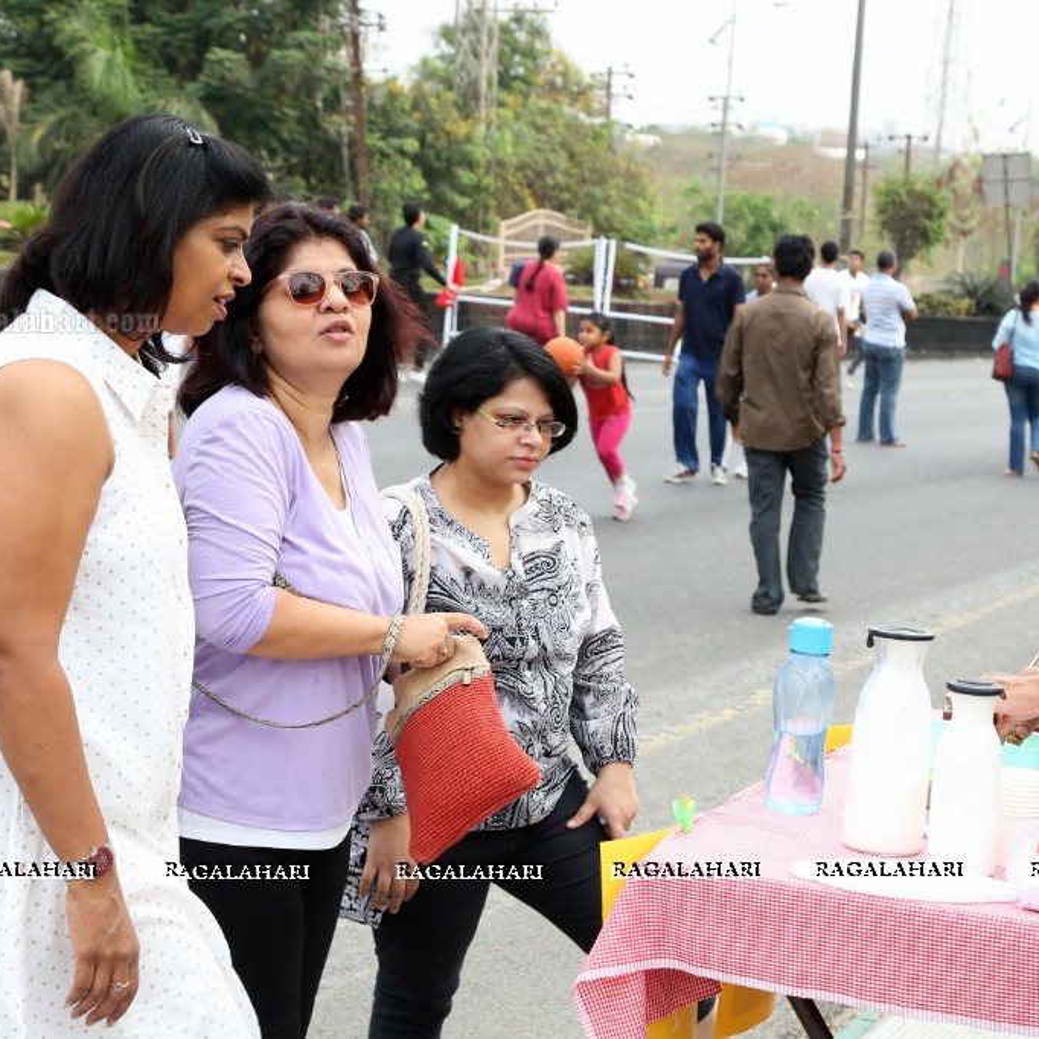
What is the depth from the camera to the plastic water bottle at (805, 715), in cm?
271.3
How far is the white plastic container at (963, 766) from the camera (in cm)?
244.1
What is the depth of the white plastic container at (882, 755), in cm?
249.8
